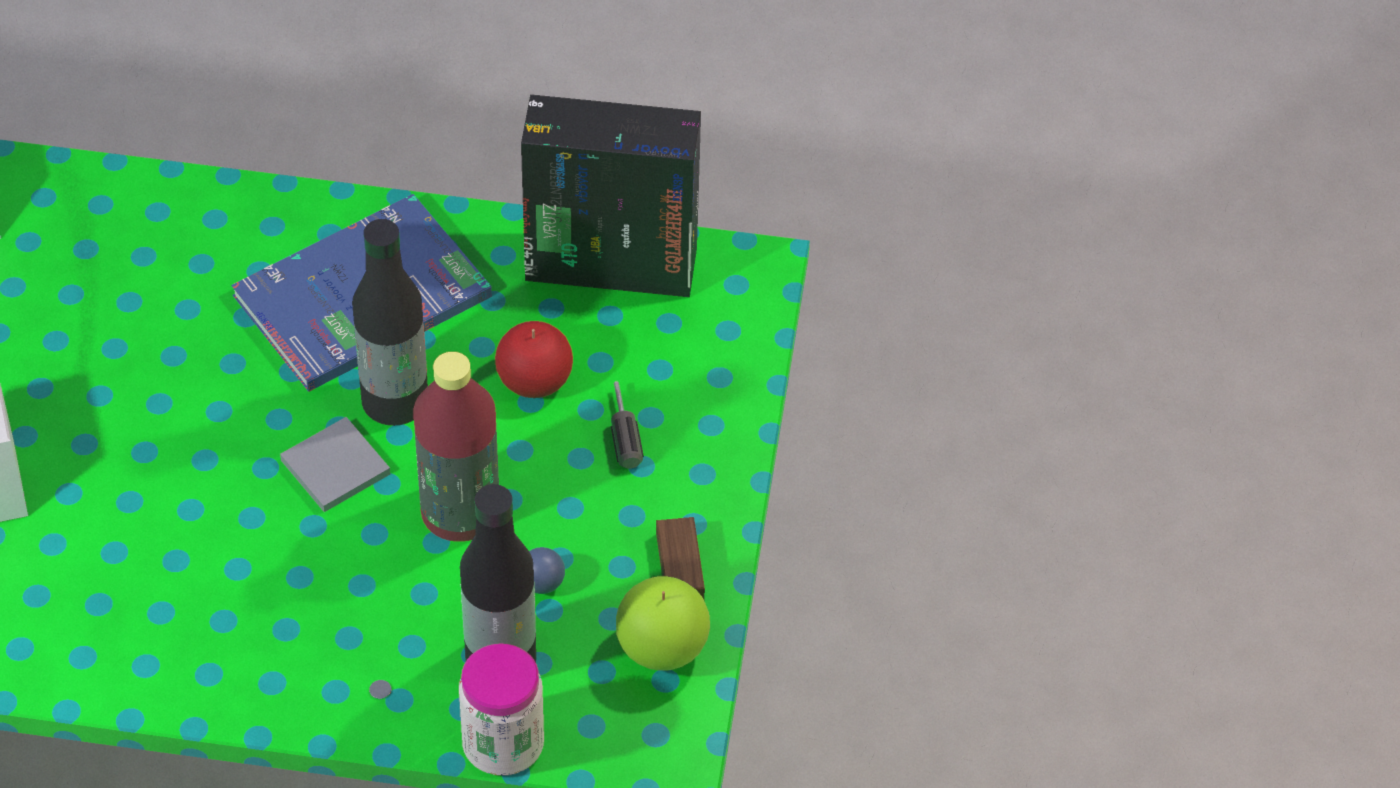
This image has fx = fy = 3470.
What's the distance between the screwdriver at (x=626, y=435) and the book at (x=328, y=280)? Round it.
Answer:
Approximately 0.3 m.
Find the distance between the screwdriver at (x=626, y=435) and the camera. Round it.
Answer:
It's roughly 3.0 m from the lens.
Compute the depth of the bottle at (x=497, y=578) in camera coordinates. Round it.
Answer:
It's about 2.8 m away.
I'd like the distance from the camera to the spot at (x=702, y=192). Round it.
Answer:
4.2 m.
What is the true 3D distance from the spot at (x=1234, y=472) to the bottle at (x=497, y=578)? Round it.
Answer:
Close to 1.4 m.
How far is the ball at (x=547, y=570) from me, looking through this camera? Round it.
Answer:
It's 2.9 m away.
